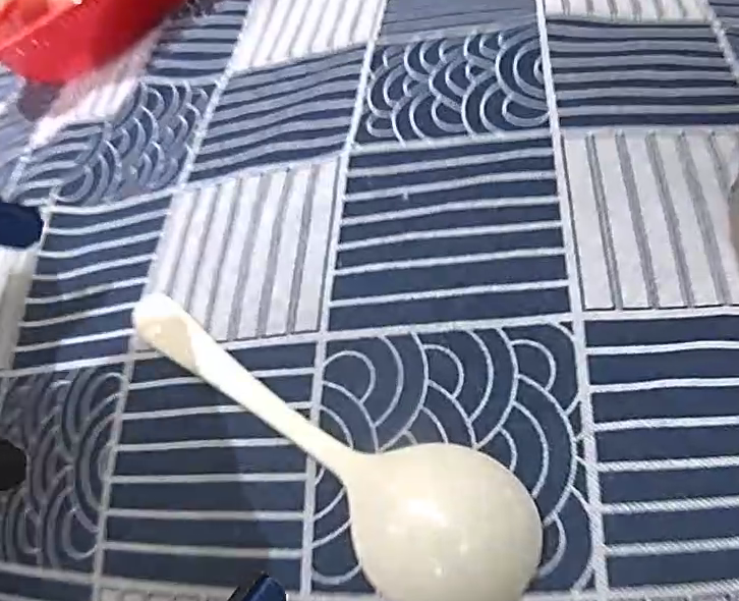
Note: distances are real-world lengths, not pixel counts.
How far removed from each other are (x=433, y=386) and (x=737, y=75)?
0.550 feet

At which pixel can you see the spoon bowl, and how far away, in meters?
(447,545), 0.133 meters

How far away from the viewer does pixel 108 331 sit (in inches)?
8.67

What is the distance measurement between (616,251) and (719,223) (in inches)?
1.36

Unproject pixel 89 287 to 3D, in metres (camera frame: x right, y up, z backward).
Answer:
(-0.115, 0.009, -0.238)

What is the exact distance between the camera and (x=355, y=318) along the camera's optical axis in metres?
0.187

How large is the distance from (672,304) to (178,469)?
0.151 metres

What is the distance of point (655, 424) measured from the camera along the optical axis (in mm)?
142

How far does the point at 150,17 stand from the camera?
0.345 metres

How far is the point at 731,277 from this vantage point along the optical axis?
15.7 cm

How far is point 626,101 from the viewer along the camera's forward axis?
8.10 inches

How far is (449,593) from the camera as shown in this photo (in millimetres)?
131

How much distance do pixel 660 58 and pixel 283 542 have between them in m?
0.216

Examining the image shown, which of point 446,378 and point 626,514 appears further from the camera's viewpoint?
point 446,378

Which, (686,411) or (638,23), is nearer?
(686,411)

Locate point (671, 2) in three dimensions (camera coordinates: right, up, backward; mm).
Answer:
(124, 139, -235)

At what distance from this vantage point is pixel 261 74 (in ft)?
0.916

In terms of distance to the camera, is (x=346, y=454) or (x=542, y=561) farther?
(x=346, y=454)
